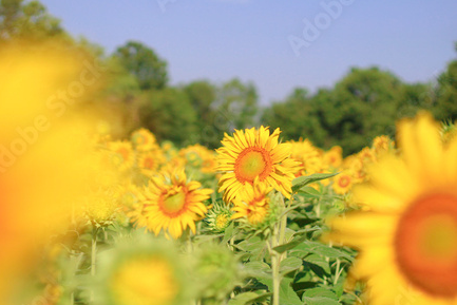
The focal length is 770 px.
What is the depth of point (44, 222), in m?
0.674
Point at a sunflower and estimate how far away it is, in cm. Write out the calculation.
Location: (254, 161)
Endpoints: (217, 163), (298, 163)
Span in the image = 298 - 217 = 81 px
Actual span: about 14.5 cm
Distance = focal length * actual span / span in the image = 770 * 14.5 / 81 = 137.8 cm
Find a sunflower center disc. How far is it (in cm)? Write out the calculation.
Location: (144, 287)
Endpoints: (111, 291), (175, 281)
Span in the image = sqrt((175 - 111)^2 + (291 - 281)^2) = 65 px
Actual span: about 6.4 cm
Distance = focal length * actual span / span in the image = 770 * 6.4 / 65 = 75.8 cm
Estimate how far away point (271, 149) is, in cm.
139.0
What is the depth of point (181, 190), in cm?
123.2
